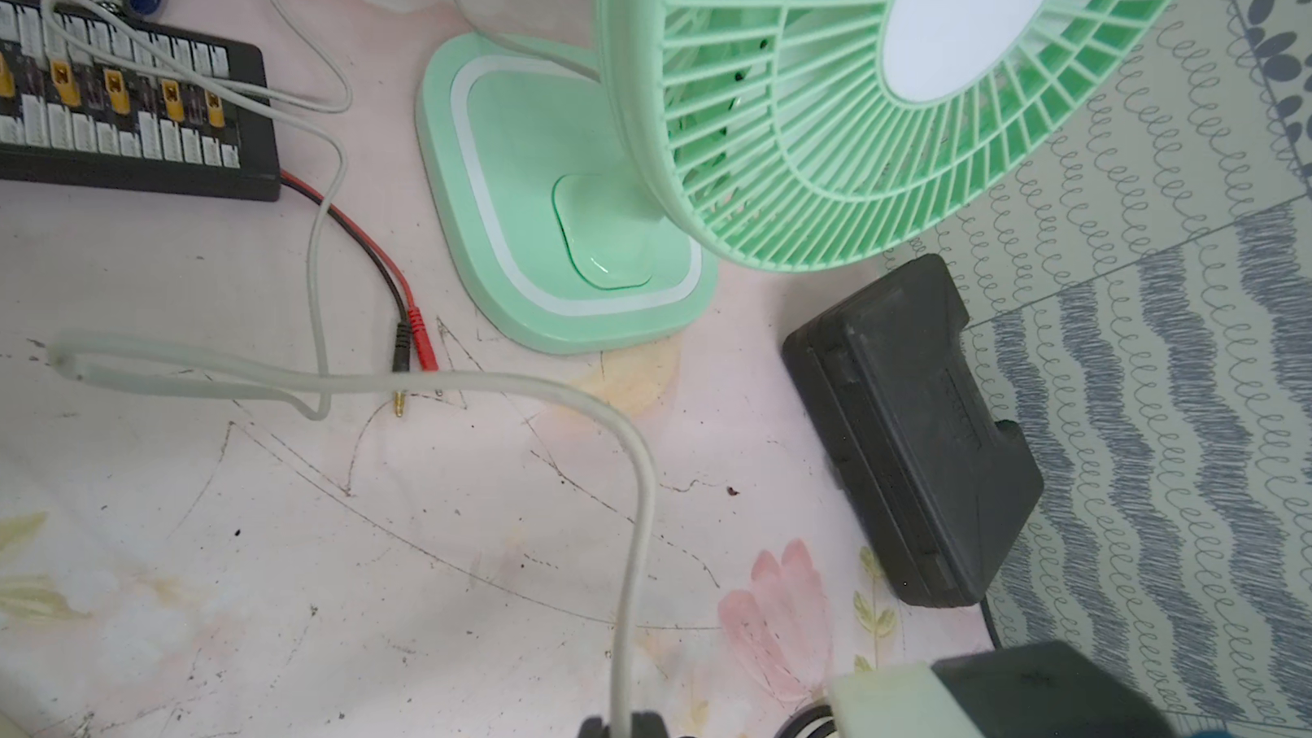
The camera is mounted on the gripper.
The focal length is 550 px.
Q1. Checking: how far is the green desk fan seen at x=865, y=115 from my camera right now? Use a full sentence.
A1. Judging by eye, the green desk fan seen at x=865, y=115 is 19.1 cm from the camera.

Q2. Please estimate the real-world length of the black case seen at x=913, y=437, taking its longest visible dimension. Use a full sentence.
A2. The object referred to as the black case seen at x=913, y=437 is roughly 23.2 cm long.

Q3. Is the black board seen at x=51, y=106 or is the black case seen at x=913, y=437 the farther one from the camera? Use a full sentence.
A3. Between the black board seen at x=51, y=106 and the black case seen at x=913, y=437, the object deeper in the scene is the black case.

